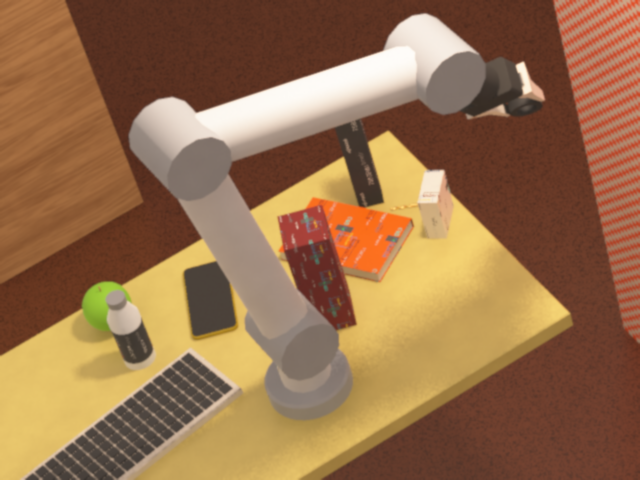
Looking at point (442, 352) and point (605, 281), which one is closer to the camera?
point (442, 352)

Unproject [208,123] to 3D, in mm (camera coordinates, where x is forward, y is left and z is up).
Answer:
(3513, 149, 156)

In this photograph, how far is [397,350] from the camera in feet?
12.963

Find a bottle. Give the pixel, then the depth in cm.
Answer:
[129,332], 398.4 cm

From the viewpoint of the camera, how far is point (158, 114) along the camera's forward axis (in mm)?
3519

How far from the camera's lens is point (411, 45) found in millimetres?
3591

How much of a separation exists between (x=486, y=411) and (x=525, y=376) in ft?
0.342

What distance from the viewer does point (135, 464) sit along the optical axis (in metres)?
3.893

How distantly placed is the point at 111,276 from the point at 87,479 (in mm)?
1446

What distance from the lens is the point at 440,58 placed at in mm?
3551

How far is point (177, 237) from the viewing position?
17.525 ft

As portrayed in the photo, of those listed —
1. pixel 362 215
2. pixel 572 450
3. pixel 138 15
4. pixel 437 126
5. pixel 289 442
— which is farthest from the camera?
pixel 138 15

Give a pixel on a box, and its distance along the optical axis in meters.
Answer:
[317, 265], 3.905 meters

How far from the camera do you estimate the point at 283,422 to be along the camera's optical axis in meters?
3.903

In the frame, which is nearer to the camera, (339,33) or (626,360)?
(626,360)

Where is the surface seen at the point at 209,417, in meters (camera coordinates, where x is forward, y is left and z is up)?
(3.935, 0.165, -0.266)

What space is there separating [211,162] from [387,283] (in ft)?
2.050

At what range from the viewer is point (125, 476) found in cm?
388.1

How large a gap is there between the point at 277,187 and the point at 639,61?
4.557 ft
